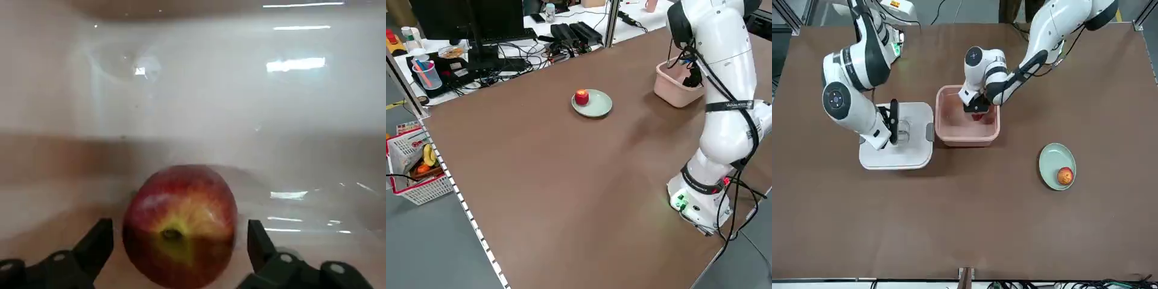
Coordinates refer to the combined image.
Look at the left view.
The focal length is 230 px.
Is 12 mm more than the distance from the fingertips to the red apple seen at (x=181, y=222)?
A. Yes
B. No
B.
